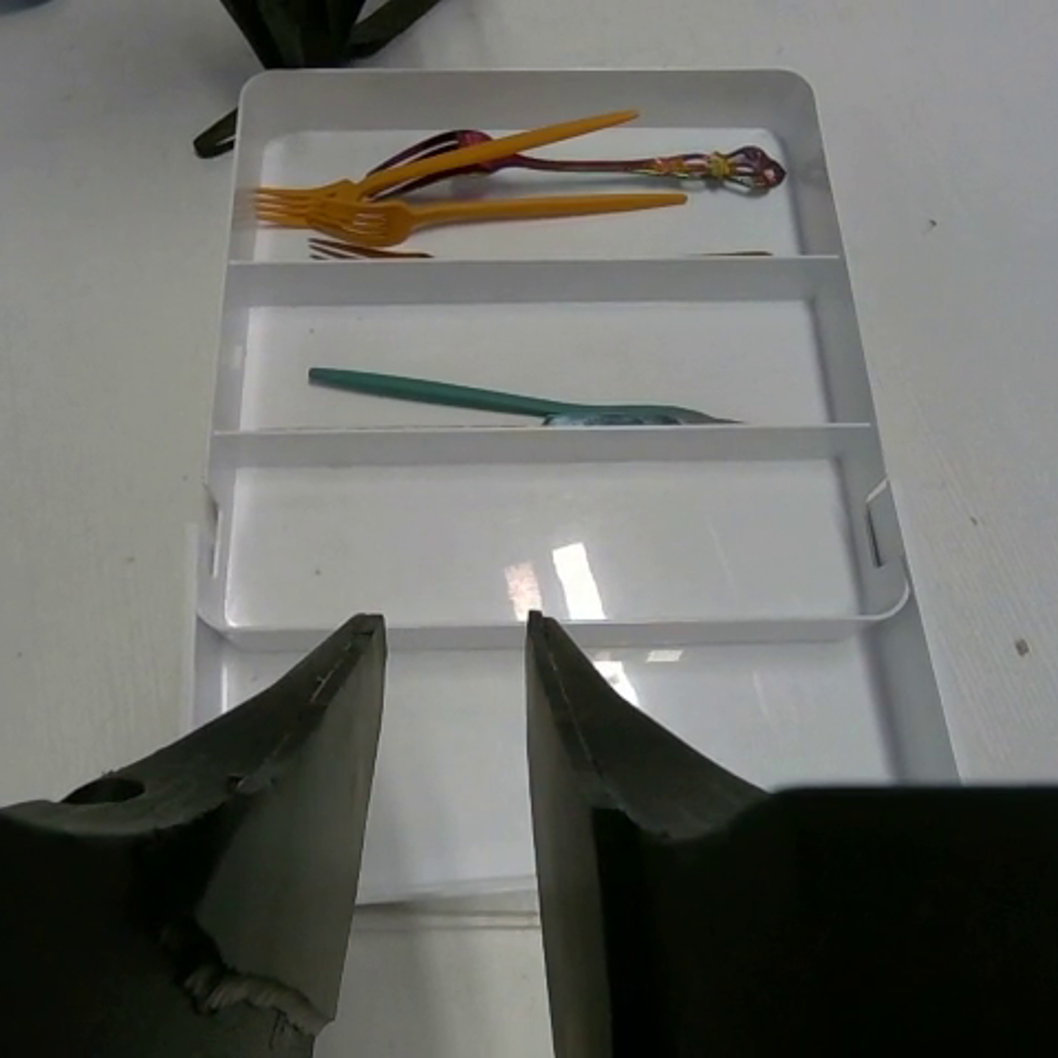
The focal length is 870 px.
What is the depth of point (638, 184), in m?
0.42
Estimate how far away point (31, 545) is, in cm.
35.8
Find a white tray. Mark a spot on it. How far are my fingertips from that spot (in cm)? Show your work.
Where the fingertips would meet: at (453, 638), depth: about 14.9 cm
White tray: at (721, 563), depth: about 35.5 cm
Forward = object depth - fingertip depth = 35.5 - 14.9 = 20.6 cm
Right of the fingertips: about 10.2 cm
Down from the fingertips: about -0.8 cm
Straight-line distance = sqrt(forward^2 + right^2 + down^2) = sqrt(20.6^2 + 10.2^2 + (-0.8)^2) = 23.0 cm
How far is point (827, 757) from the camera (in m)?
0.33
